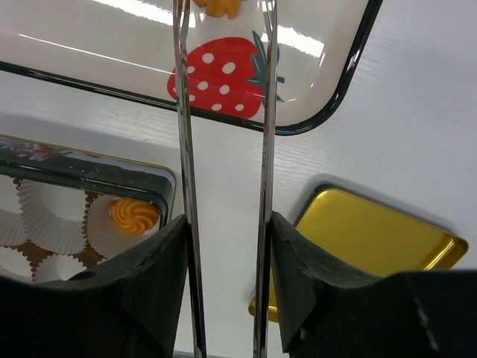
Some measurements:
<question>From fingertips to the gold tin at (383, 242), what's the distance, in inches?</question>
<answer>~8.5 in</answer>
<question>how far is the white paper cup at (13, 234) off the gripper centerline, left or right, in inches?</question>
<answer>left: 7.4 in</answer>
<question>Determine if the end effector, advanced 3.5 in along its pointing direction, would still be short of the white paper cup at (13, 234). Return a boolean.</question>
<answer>false</answer>
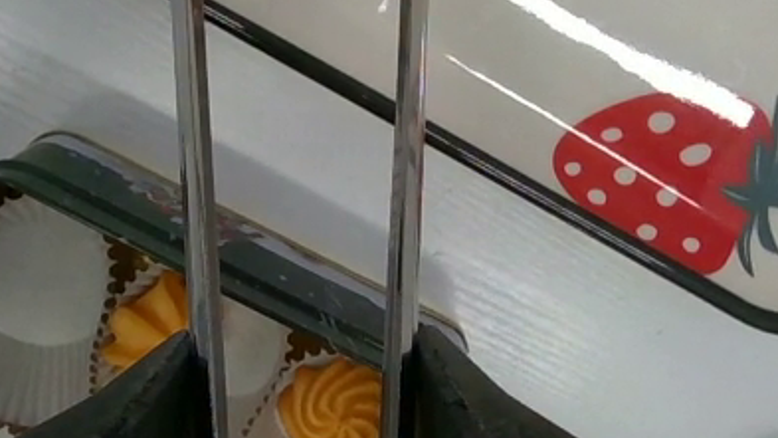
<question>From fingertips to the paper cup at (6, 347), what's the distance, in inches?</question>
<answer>~6.5 in</answer>
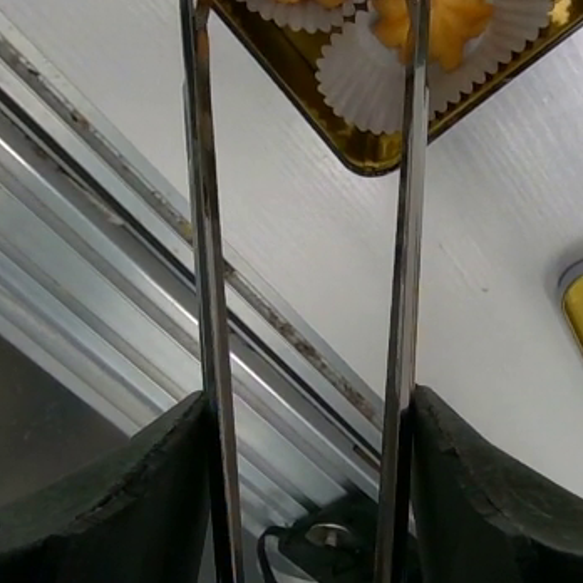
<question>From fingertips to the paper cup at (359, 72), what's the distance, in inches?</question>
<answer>~5.3 in</answer>
